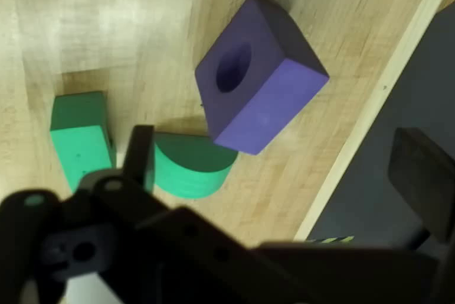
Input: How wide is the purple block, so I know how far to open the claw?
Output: To fit around the purple block, the fingers should spread 0.088 m.
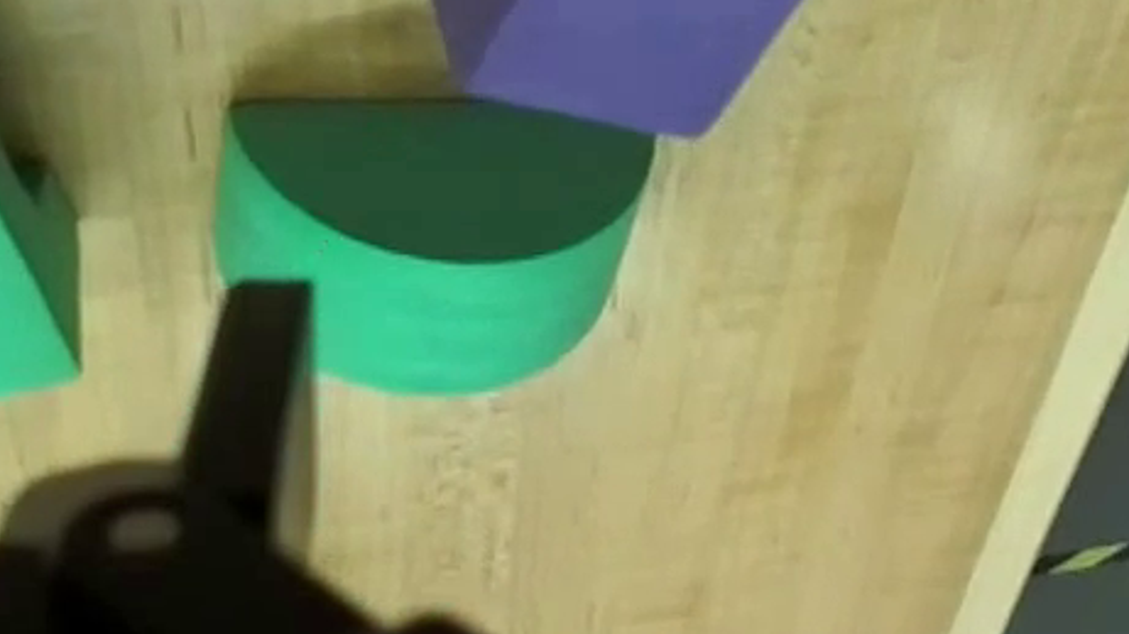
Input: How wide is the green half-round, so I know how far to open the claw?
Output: To fit around the green half-round, the fingers should spread 0.074 m.
